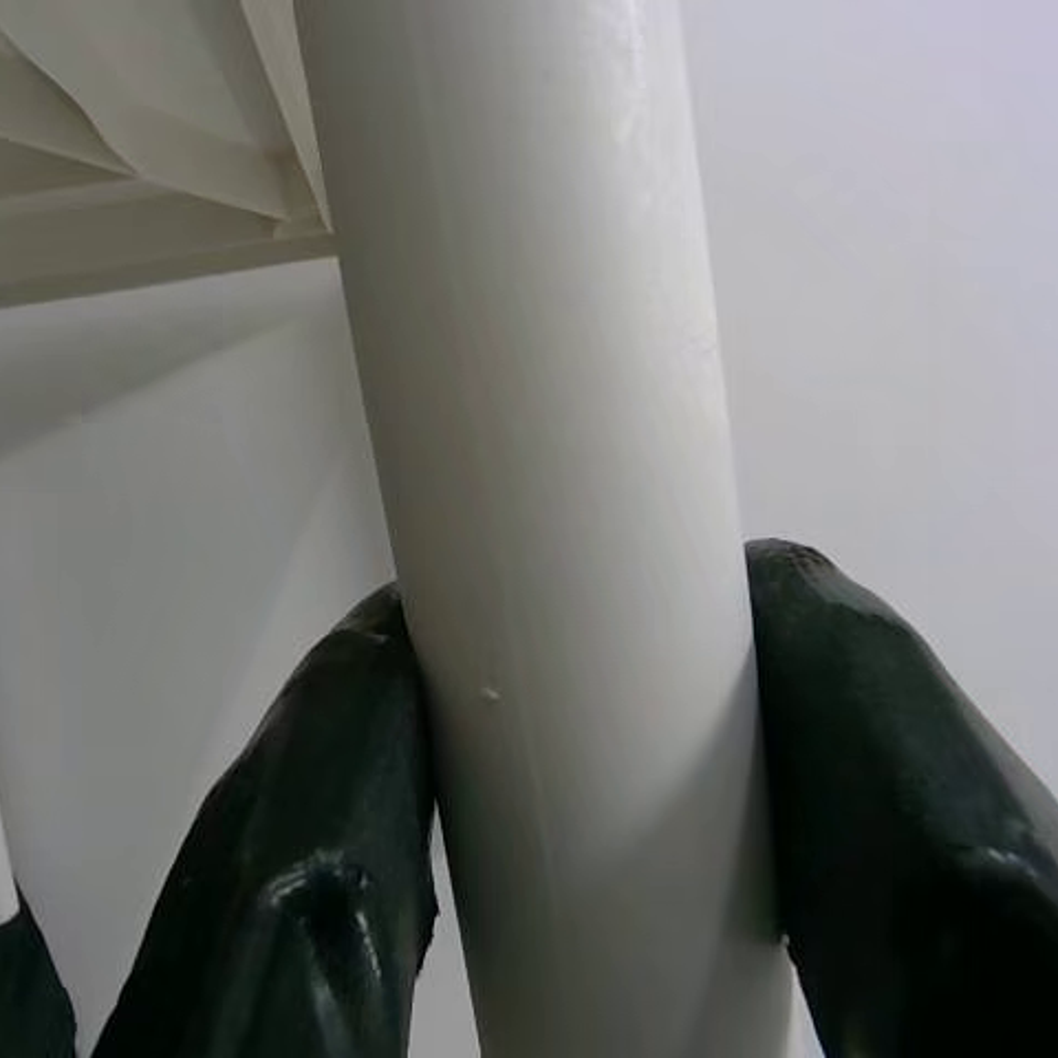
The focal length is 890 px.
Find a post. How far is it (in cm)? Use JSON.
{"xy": [508, 144], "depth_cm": 6.6}
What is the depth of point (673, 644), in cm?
7.0
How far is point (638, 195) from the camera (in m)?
0.07
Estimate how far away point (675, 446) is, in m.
0.07
